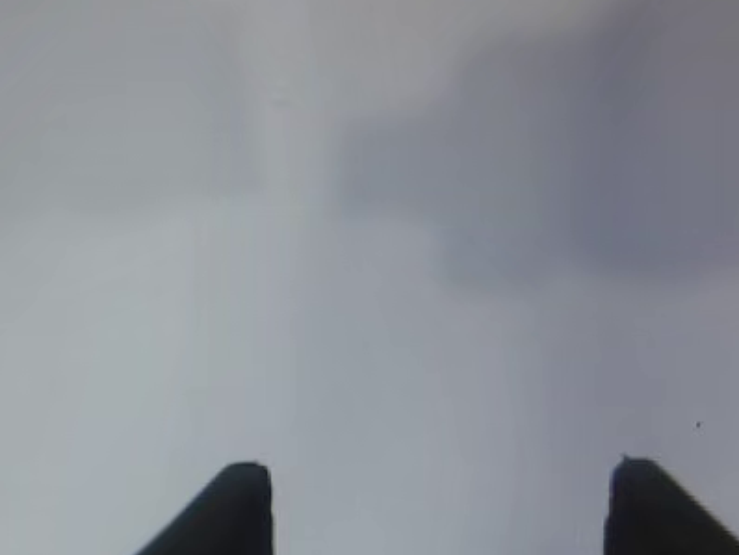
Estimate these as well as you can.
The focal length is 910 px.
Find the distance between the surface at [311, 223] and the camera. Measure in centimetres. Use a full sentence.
Relative to the camera, the surface at [311, 223] sits at a depth of 21.9 centimetres.

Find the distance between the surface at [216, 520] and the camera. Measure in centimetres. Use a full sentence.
Relative to the camera, the surface at [216, 520] sits at a depth of 10.0 centimetres.

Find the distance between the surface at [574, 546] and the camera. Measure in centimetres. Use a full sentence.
Relative to the camera, the surface at [574, 546] sits at a depth of 23.1 centimetres.

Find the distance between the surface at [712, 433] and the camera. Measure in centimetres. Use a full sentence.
Relative to the camera, the surface at [712, 433] sits at a depth of 23.1 centimetres.

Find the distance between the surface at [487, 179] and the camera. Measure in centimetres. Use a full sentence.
Relative to the camera, the surface at [487, 179] sits at a depth of 22.1 centimetres.

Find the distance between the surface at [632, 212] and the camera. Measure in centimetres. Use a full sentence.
Relative to the camera, the surface at [632, 212] sits at a depth of 22.4 centimetres.

